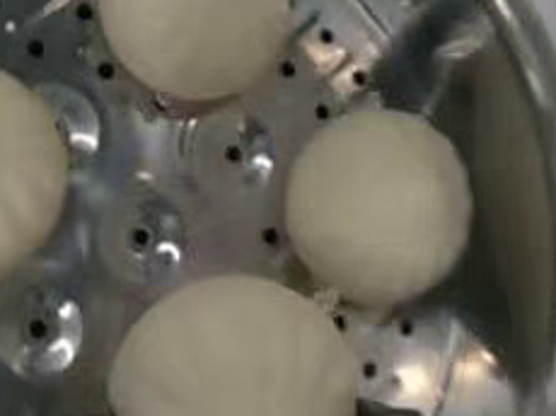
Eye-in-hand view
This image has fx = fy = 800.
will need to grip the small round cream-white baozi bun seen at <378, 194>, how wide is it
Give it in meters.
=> Probably around 0.068 meters.
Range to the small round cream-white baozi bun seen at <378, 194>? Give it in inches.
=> 11.1 inches from the camera.
